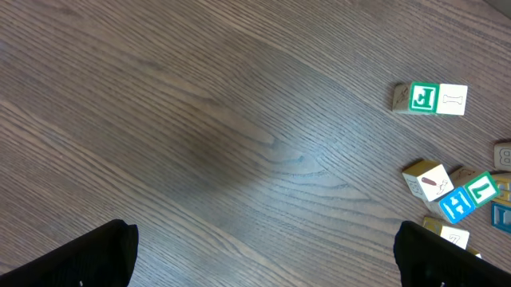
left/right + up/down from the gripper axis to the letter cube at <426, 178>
It's 7.0 inches to the right and 3.1 inches down in the gripper's frame.

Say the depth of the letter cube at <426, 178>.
Depth: 10.6 inches.

